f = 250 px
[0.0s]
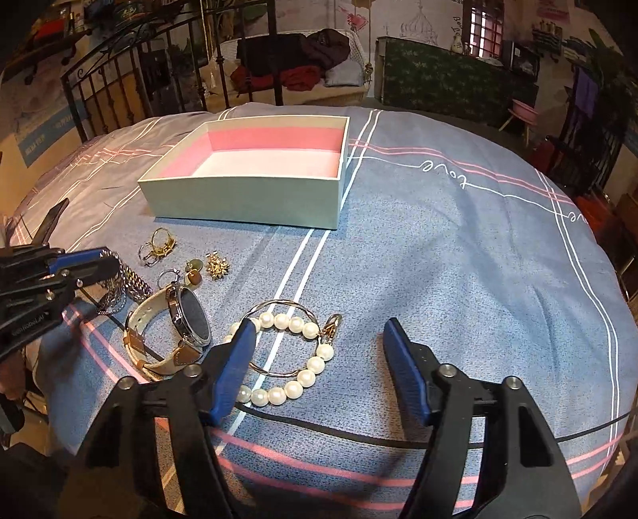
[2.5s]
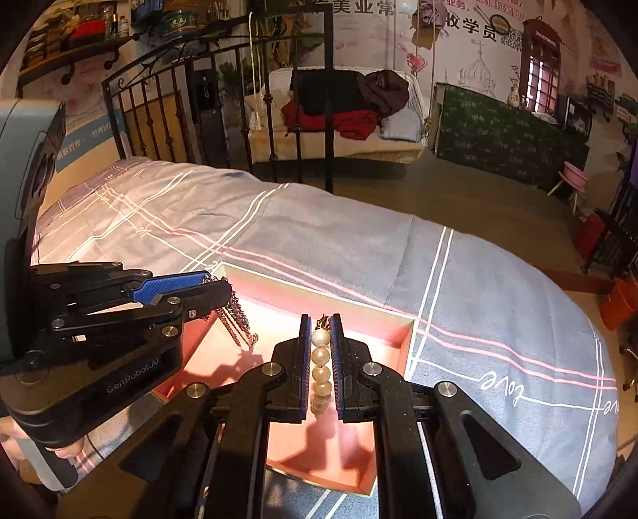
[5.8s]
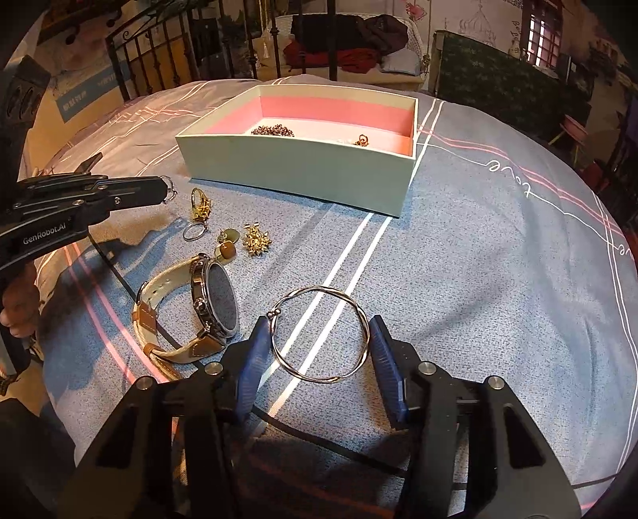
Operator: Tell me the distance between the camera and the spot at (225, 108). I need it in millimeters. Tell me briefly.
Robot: Roughly 219 mm.
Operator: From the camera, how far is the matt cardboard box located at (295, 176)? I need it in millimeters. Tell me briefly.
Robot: Roughly 171 mm from the viewpoint.
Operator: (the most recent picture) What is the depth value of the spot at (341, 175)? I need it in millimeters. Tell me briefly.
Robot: Roughly 158 mm from the viewpoint.
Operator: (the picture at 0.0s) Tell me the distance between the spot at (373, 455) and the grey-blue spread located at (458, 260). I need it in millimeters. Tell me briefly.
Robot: 145 mm or so.
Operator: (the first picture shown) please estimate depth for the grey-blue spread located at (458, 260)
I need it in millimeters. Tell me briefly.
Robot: About 165 mm from the camera.
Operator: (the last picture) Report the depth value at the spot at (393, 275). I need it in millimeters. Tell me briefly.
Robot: It's roughly 139 mm from the lens.
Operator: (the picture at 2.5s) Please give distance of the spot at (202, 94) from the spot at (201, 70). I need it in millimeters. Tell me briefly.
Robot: It comes to 173 mm.
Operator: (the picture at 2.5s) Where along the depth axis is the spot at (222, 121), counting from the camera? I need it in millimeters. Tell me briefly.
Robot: Close to 1463 mm.
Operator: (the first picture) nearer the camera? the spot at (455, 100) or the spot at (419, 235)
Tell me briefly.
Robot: The spot at (419, 235) is nearer the lens.
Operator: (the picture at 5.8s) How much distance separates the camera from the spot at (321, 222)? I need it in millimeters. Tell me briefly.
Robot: The depth is 168 mm.
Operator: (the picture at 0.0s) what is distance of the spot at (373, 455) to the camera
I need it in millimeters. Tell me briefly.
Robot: Close to 81 mm.
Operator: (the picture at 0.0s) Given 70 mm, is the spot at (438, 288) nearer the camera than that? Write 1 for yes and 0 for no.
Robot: 0
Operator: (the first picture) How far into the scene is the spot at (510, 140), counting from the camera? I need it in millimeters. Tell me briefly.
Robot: The spot at (510, 140) sits about 1704 mm away.
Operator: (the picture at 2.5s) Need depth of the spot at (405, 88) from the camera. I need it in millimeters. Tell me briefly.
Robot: Somewhere near 1331 mm.
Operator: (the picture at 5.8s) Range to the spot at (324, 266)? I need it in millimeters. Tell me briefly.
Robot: Approximately 146 mm.
